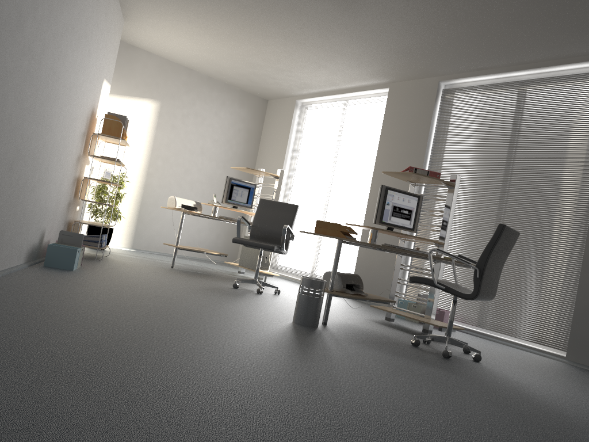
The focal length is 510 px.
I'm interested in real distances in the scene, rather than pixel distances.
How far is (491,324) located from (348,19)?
3.54 m

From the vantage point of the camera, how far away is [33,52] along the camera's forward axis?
11.2 ft

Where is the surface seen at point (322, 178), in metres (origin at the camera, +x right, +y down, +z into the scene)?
(0.44, -0.66, 7.99)

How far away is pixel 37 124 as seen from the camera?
3.81 metres

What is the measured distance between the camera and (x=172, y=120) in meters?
8.01

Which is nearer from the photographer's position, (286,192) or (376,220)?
(376,220)

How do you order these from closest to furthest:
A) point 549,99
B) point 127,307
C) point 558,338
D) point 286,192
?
point 127,307 < point 558,338 < point 549,99 < point 286,192

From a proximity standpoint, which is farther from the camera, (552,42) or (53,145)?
(552,42)

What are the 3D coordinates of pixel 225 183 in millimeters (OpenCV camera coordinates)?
(-930, -510, 6903)

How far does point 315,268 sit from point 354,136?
2.06 metres

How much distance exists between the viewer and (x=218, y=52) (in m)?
7.09

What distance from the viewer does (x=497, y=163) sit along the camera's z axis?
224 inches

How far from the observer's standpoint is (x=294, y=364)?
2.70 m

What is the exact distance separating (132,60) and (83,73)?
110 inches

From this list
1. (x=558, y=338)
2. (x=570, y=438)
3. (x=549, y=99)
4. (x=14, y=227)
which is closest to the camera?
(x=570, y=438)

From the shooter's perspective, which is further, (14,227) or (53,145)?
(53,145)

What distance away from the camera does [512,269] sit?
5348mm

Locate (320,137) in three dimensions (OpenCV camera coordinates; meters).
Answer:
(0.41, -1.35, 8.20)

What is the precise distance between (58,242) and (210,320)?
213 cm

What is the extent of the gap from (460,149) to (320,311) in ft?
10.2

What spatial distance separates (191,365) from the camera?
2.32 metres

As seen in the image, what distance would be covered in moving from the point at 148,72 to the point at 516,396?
672cm

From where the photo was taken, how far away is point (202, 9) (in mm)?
5759
